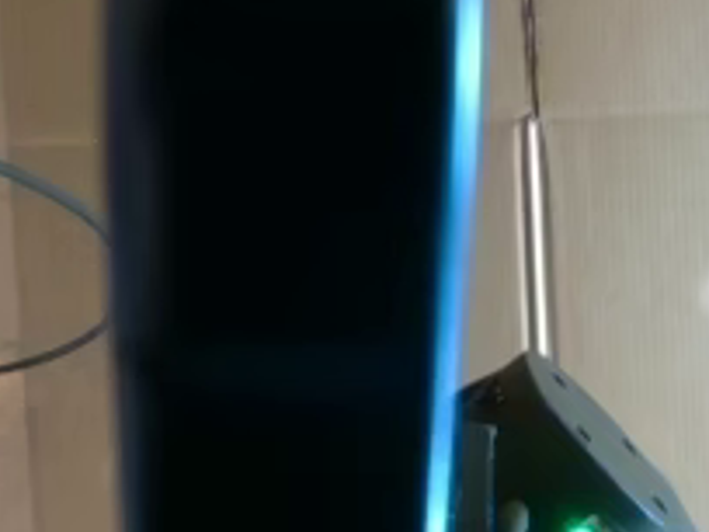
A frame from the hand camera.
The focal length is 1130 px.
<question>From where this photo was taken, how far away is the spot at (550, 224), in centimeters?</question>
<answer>Approx. 95.8 centimeters</answer>
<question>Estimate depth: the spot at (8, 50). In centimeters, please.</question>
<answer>Approx. 91.4 centimeters</answer>
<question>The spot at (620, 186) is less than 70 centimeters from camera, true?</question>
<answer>No</answer>
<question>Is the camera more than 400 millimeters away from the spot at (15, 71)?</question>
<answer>Yes</answer>
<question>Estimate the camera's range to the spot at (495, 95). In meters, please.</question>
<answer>Approx. 0.945 meters</answer>
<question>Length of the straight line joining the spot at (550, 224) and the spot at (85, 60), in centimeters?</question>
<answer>Approx. 41.3 centimeters</answer>
